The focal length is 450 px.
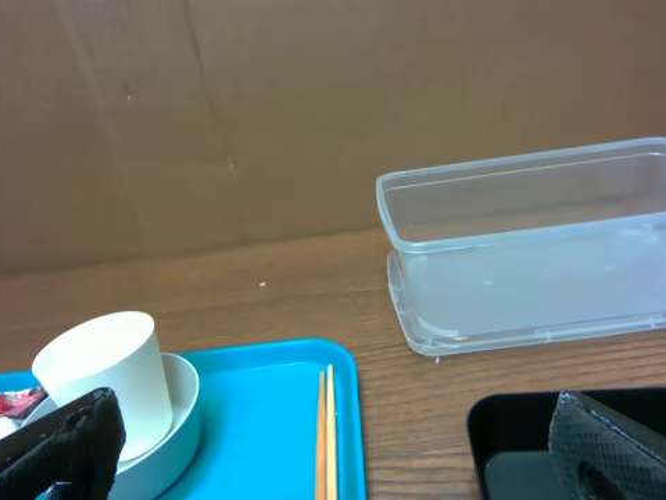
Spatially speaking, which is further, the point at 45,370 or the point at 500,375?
the point at 500,375

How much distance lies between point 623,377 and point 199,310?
0.406 metres

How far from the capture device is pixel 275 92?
21.78 inches

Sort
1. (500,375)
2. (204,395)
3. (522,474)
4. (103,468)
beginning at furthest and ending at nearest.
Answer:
(204,395), (500,375), (522,474), (103,468)

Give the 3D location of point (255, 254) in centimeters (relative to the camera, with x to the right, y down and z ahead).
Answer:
(-10.4, 0.7, 61.3)

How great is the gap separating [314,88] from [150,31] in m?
0.201

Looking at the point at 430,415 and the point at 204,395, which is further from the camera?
the point at 204,395

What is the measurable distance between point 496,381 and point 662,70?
1.510ft

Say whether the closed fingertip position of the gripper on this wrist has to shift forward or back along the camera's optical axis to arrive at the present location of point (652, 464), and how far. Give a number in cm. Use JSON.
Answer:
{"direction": "back", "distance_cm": 2.9}

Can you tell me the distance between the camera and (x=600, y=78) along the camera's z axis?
54.0 cm

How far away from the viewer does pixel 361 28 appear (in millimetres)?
519

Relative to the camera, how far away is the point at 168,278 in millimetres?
592

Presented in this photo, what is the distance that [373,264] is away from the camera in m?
0.539

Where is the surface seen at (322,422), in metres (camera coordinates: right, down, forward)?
(-0.007, 0.125, 0.325)

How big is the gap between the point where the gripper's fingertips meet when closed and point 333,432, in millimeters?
237

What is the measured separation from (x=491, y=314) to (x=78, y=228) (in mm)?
574

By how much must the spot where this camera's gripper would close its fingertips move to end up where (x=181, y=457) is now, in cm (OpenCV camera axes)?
(-9.9, 10.1, 19.8)

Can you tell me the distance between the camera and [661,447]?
6.7 centimetres

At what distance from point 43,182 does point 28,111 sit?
0.095m

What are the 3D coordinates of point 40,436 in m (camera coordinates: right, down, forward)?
(-0.046, 0.030, 0.071)

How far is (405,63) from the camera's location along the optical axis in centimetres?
53.5

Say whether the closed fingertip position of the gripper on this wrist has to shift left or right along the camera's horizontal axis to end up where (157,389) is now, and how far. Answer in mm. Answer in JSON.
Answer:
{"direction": "left", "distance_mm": 117}

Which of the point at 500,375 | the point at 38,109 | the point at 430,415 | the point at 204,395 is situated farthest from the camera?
the point at 38,109

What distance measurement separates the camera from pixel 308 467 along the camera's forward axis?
11.67 inches

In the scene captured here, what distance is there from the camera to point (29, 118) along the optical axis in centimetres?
57.2

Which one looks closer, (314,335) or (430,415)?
(430,415)

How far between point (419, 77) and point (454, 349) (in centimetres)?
33.7
